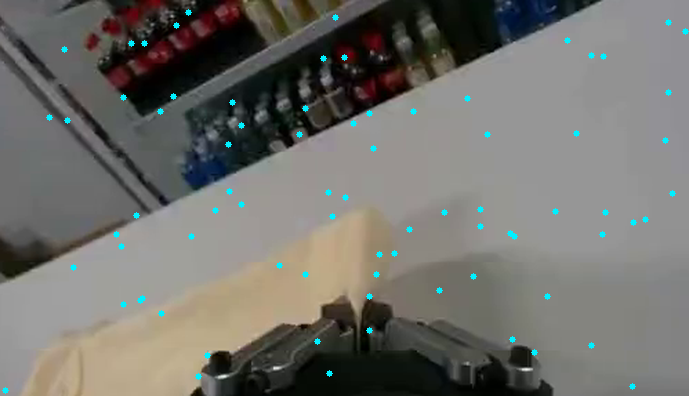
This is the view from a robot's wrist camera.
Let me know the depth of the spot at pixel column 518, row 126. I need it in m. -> Approx. 0.33 m
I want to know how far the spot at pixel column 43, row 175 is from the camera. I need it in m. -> Approx. 2.17 m
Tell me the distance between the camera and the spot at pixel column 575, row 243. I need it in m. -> Approx. 0.23 m
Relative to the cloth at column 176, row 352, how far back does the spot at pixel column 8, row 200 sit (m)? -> Approx. 1.94 m
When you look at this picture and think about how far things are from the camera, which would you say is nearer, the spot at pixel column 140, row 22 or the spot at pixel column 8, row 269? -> The spot at pixel column 140, row 22
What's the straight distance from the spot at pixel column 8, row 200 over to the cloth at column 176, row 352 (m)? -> Approx. 2.49 m
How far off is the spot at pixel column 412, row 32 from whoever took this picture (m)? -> Approx. 1.23 m
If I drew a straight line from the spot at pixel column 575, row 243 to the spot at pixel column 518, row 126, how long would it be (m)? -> Approx. 0.12 m
